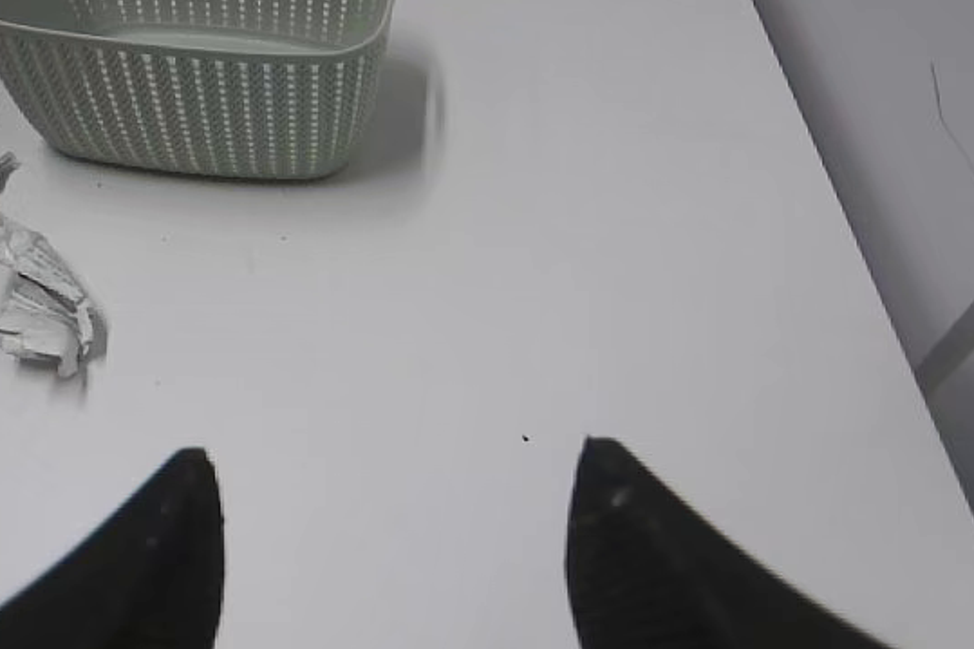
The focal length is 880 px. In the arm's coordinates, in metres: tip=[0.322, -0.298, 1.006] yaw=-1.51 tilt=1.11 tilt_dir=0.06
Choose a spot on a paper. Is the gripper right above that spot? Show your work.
Paper: pixel (37, 290)
Where the gripper would land: below the picture
Error right in the picture: about -0.164 m
Error up in the picture: about 0.223 m
Picture right, in the arm's axes = (cos(yaw), sin(yaw)) = (cos(-1.51), sin(-1.51)) = (0.061, -0.998)
Picture up, in the arm's axes = (-sin(yaw), cos(yaw)) = (0.998, 0.061)
Move = error right * picture right + error up * picture up = -0.164 * (0.061, -0.998) + 0.223 * (0.998, 0.061) = (0.213, 0.177) m
Goal = tip + move = (0.322, -0.298) + (0.213, 0.177) = (0.535, -0.121) m
Distance to move = sqrt(0.213^2 + 0.177^2) = 0.277 m
Lined up (within 0.02 m)? 0.277 >= 0.02, so no
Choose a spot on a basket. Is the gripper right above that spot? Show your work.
Basket: pixel (192, 55)
Where the gripper would land: below the picture
Error right in the picture: about -0.088 m
Error up in the picture: about 0.297 m
Picture right, in the arm's axes = (cos(yaw), sin(yaw)) = (cos(-1.51), sin(-1.51)) = (0.061, -0.998)
Picture up, in the arm's axes = (-sin(yaw), cos(yaw)) = (0.998, 0.061)
Move = error right * picture right + error up * picture up = -0.088 * (0.061, -0.998) + 0.297 * (0.998, 0.061) = (0.291, 0.106) m
Goal = tip + move = (0.322, -0.298) + (0.291, 0.106) = (0.613, -0.192) m
Distance to move = sqrt(0.291^2 + 0.106^2) = 0.310 m
Lined up (within 0.02 m)? 0.310 >= 0.02, so no
